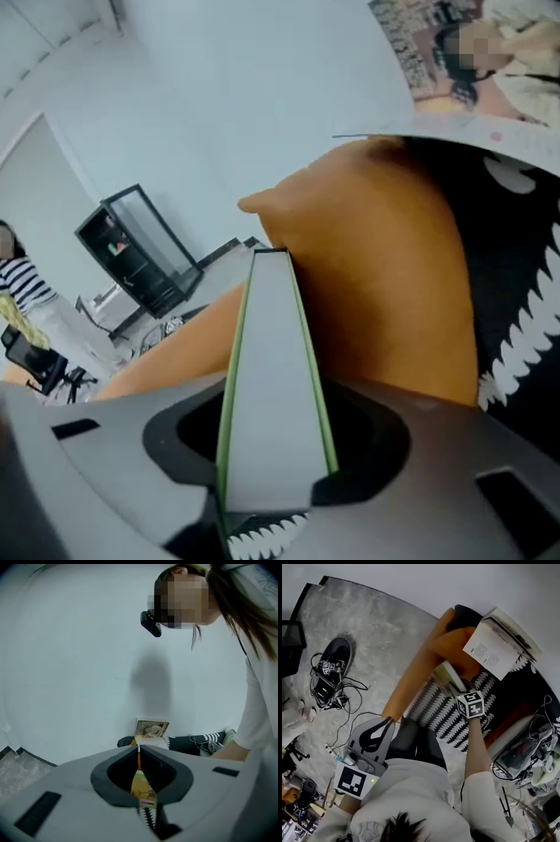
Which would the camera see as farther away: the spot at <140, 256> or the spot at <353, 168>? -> the spot at <140, 256>
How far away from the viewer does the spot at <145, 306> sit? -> 5.0ft
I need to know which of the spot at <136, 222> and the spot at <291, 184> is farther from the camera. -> the spot at <136, 222>
